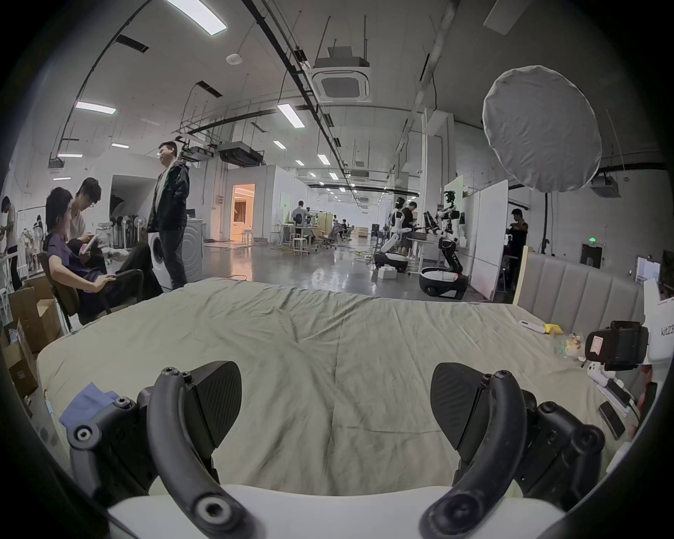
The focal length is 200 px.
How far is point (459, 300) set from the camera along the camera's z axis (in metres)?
2.49

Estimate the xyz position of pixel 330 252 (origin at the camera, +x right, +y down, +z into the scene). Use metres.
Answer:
(-0.209, -0.551, 5.957)

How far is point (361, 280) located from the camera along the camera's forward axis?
10.965 ft

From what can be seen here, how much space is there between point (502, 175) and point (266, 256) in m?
8.54

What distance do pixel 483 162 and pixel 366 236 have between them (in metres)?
5.22

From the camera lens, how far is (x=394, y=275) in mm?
3458

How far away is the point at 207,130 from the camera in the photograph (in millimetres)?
4757

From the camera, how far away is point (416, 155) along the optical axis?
5957 mm

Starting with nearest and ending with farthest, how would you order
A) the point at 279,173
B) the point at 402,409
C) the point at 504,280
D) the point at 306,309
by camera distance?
the point at 402,409 < the point at 306,309 < the point at 504,280 < the point at 279,173

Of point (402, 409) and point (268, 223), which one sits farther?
point (268, 223)

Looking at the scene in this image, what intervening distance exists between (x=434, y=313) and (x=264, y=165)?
25.183ft

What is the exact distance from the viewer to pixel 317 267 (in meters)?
4.10

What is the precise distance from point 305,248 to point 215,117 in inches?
211.61

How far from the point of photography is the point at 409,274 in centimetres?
389.5

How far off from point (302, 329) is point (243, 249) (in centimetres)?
557.6

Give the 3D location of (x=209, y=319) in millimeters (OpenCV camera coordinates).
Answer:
(-451, 174, 601)

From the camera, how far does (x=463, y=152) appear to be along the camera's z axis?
16.845 feet

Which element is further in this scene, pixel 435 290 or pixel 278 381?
pixel 435 290

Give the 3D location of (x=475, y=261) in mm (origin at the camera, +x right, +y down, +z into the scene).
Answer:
(2406, -161, 2936)

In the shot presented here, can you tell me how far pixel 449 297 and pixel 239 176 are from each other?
7652mm

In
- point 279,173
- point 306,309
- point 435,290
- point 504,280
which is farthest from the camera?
point 279,173

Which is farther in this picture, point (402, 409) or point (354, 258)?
point (354, 258)

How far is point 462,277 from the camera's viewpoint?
245.1cm
